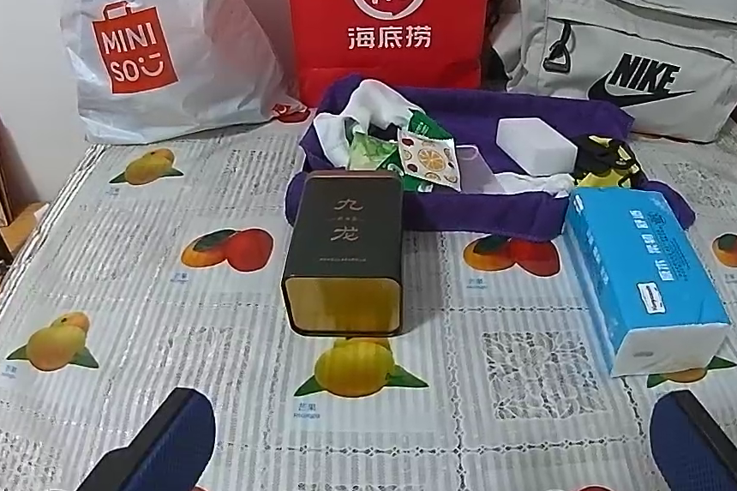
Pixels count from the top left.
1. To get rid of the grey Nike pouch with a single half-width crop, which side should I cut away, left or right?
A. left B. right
B
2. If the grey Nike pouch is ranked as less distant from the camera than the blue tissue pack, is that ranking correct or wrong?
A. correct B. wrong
B
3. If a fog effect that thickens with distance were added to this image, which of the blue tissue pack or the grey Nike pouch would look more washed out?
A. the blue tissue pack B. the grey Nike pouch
B
